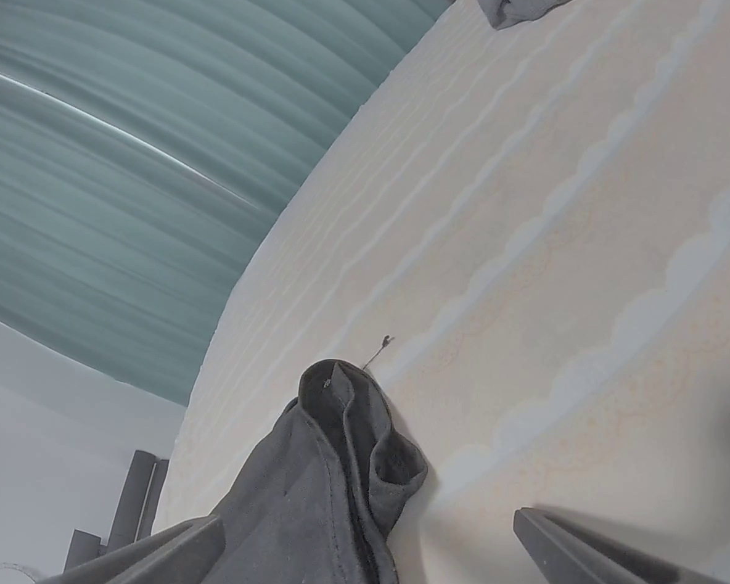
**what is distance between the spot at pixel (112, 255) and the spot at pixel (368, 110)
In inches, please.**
61.7 inches

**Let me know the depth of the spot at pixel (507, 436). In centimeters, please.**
10.0 centimeters

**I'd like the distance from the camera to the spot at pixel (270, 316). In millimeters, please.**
489 millimeters

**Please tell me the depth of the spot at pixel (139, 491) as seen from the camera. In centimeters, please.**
148.2 centimeters

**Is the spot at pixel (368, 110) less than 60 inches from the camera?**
yes

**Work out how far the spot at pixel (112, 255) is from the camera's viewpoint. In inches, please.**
60.2 inches

